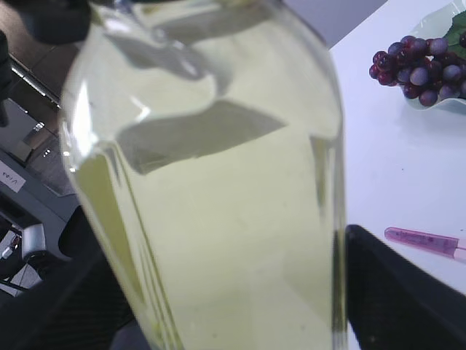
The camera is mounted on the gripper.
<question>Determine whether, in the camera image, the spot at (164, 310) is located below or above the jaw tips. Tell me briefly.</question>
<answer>The spot at (164, 310) appears below the jaw tips in the camera image.</answer>
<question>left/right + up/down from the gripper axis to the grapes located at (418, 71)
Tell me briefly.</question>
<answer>Roughly 20.1 cm to the right and 0.3 cm up.</answer>
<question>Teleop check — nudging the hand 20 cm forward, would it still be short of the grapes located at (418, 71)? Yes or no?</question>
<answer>Yes</answer>
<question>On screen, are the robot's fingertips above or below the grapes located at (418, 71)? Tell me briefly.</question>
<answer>In the picture, the robot's fingertips are below the grapes located at (418, 71).</answer>
